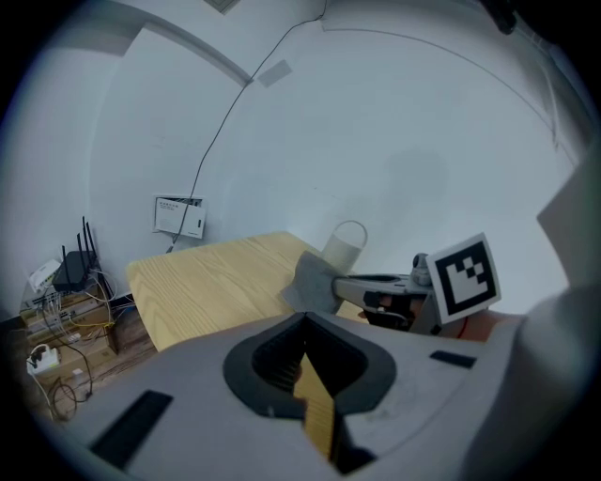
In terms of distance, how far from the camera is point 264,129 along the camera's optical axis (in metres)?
0.666

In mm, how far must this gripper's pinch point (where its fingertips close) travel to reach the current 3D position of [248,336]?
57

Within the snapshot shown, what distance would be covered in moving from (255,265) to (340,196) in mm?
435

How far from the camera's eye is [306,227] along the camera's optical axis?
26.02 inches

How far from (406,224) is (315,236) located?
38.4 cm

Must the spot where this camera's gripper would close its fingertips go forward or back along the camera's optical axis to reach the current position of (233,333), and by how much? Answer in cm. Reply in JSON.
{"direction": "back", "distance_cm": 3.9}

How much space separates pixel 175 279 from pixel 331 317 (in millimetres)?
282

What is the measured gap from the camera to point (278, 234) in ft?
2.042

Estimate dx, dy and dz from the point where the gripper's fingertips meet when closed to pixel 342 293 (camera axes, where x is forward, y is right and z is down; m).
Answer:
(0.078, 0.049, 0.022)

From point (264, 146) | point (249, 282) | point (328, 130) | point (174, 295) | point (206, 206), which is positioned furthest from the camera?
point (206, 206)

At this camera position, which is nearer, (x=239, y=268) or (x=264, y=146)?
(x=239, y=268)

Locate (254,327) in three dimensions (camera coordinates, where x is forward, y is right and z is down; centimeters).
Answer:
(8.0, -3.0, 5.6)

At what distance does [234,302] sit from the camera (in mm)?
235

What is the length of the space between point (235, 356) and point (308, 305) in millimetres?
197

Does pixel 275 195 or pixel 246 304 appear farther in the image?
pixel 275 195

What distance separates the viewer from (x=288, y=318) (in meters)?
0.097

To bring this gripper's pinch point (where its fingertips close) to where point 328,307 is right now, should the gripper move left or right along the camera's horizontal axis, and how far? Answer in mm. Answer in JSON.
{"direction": "right", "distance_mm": 33}

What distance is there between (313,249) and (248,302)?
1.376 ft

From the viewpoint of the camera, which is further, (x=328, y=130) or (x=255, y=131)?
(x=255, y=131)

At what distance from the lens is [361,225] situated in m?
0.556

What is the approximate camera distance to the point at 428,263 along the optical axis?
0.333 feet

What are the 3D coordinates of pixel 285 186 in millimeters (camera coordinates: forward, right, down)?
(670, -77, -266)

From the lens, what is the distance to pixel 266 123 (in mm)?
656

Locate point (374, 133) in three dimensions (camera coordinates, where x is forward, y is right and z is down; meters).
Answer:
(0.468, 0.301, -0.442)

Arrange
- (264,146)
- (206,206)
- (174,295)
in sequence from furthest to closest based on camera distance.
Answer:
(206,206), (264,146), (174,295)

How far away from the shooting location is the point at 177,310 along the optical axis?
165mm

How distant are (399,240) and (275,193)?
0.610 meters
